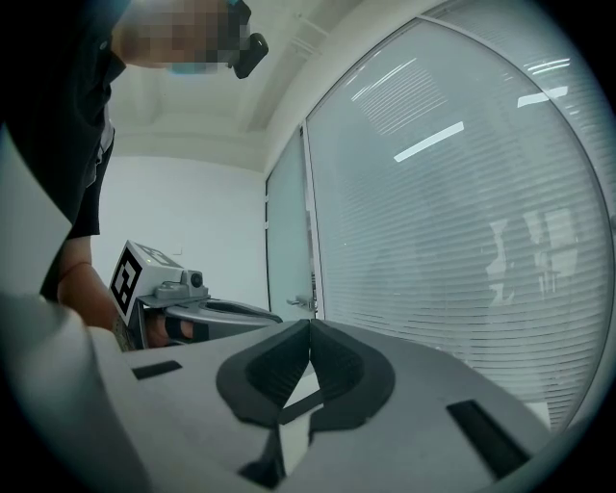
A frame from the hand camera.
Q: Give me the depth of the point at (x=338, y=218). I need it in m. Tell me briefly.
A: Maybe 0.698 m.
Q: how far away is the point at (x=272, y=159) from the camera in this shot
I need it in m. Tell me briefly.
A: 1.520 m, roughly.
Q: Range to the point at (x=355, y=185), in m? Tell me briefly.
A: I'd estimate 0.609 m.
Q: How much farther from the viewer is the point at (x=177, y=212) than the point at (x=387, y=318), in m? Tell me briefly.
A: About 0.711 m further away.
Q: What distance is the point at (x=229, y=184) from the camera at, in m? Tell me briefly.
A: I'd say 1.535 m.
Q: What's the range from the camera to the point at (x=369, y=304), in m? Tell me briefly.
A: Looks like 0.534 m.
